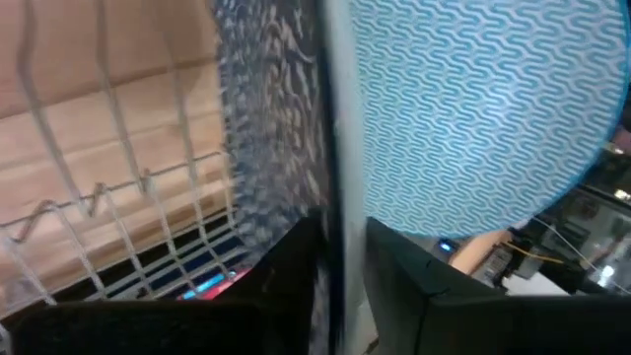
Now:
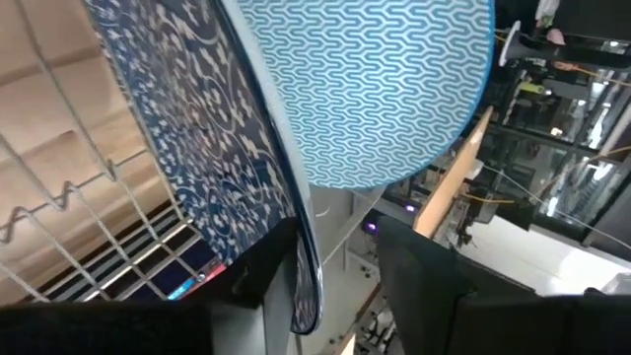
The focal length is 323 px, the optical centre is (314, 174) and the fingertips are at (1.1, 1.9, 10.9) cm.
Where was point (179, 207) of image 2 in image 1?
[233, 215]
